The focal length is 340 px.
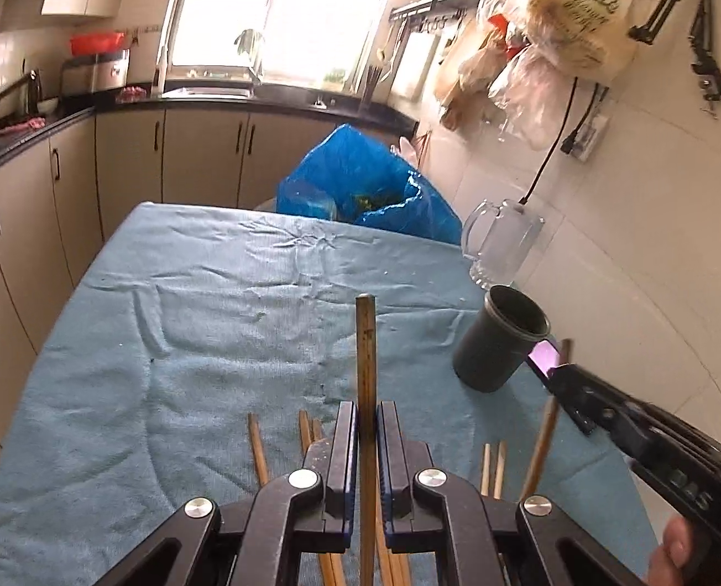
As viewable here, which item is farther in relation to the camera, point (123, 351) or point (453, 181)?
point (453, 181)

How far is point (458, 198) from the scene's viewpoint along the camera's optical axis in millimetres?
1043

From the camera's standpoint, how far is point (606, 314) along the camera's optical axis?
514 millimetres

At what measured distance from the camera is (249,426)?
0.848 feet

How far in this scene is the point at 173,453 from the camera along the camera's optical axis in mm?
217

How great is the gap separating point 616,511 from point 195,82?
2.217 metres

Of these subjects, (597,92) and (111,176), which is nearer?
(597,92)

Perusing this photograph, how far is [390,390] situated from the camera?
0.336m

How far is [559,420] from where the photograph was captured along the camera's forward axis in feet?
1.178

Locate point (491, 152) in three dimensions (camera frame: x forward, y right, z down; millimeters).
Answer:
(880, 377, -417)

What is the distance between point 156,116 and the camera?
1.096m

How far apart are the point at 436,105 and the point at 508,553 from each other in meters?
1.433

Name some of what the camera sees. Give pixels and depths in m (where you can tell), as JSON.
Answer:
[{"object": "blue cloth", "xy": [204, 340], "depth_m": 0.317}, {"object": "chopstick", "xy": [365, 352]}, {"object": "dark cup", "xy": [497, 352], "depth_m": 0.334}, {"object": "glass mug", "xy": [503, 246]}]

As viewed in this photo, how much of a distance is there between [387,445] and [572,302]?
662 millimetres

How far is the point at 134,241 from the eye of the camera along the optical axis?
406mm

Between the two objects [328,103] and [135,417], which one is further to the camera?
[328,103]

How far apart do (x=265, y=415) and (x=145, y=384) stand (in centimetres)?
11.7

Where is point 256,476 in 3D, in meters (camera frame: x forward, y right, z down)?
(0.226, -0.082, 0.140)
